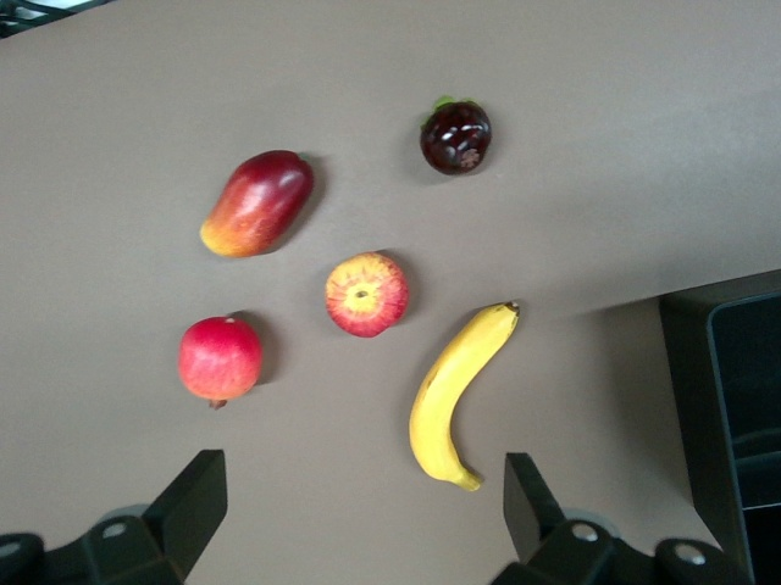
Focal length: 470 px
### The small dark purple fruit near 457,133: how do the jaws need to move on all three axes to get there?
[A] right: 6.1cm, down: 17.6cm and forward: 23.4cm
[B] left: 6.1cm, down: 17.6cm and forward: 23.4cm
[C] left: 6.1cm, up: 17.6cm and forward: 23.4cm
[D] right: 6.1cm, up: 17.6cm and forward: 23.4cm
[D] right: 6.1cm, up: 17.6cm and forward: 23.4cm

### Which way must you shift to be aligned with the banana: left or right?
[A] right
[B] left
[A] right

### Does the TCP fall short of the plain red crowned fruit near 221,350 after 10cm along its heading?
[A] Yes
[B] No
[A] Yes

### Along the gripper's pointing direction, how far is the fingertip plane from the banana?
[A] 15.1cm
[B] 8.7cm
[C] 26.0cm
[C] 26.0cm

